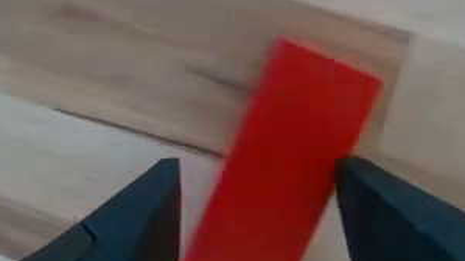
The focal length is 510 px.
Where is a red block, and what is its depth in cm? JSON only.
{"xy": [314, 95], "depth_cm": 11.1}
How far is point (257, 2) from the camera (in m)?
0.124
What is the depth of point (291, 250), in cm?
11.4
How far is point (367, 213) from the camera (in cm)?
8.9
